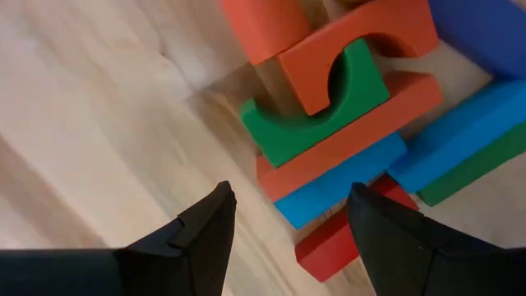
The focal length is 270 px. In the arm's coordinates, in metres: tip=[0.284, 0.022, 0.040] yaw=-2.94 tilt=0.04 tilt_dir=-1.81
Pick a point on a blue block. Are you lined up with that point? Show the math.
Blue block: at (304, 205)
Where the gripper would land: (287, 182)
Error right in the picture: about 0.010 m
Error up in the picture: about -0.019 m
Picture right, in the arm's axes = (cos(yaw), sin(yaw)) = (cos(-2.94), sin(-2.94)) = (-0.980, -0.200)
Picture up, in the arm's axes = (-sin(yaw), cos(yaw)) = (0.200, -0.980)
Move = error right * picture right + error up * picture up = 0.010 * (-0.980, -0.200) + (-0.019) * (0.200, -0.980) = (-0.014, 0.017) m
New position = tip + move = (0.284, 0.022) + (-0.014, 0.017) = (0.270, 0.039) m
Length of the move = sqrt((-0.014)^2 + 0.017^2) = 0.022 m
Lined up (within 0.02 m)? 0.022 >= 0.02, so no
